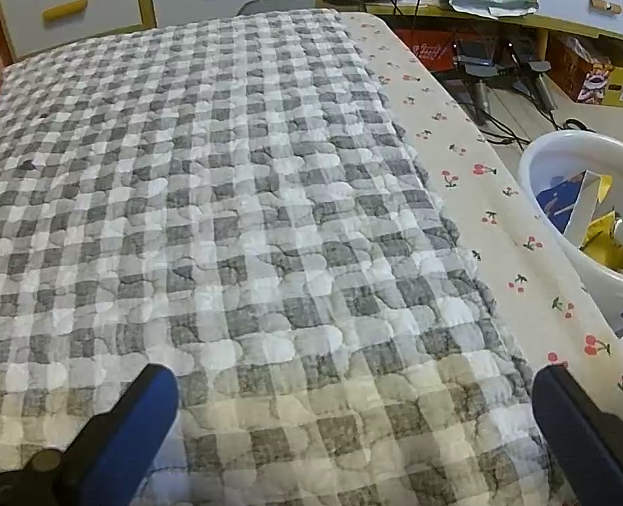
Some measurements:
[request] Given 0.51 meters, is the spot at (79, 287) nearer the camera than that?
[reply] yes
[request] Going by depth from the camera, is the spot at (518, 81) the nearer one relative to the spot at (28, 396)?
[reply] no
[request] How much distance separates the camera from the spot at (123, 182)?
[reply] 0.284 meters.
[request] Give me the direct distance from the spot at (298, 359) to the spot at (194, 421).
[reply] About 0.056 meters, straight-line.
[request] From the camera, how far is the spot at (298, 359)?
[reply] Somewhere near 0.192 meters.
[request] What's the depth of the spot at (506, 380) in this frame?
[reply] 0.177 meters.
[request] What distance separates the spot at (194, 421) from the camera?
[reply] Its depth is about 0.174 meters.
